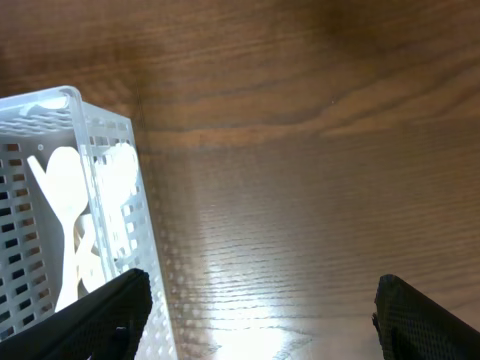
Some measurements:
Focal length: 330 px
Of the left or right border of the picture, which does the white utensil at [62, 185] sit away from?
[A] left
[B] right
B
Could the gripper sweep through the whole right half of the photo and hit the part of the container at [2, 230]?
[A] yes
[B] no
B
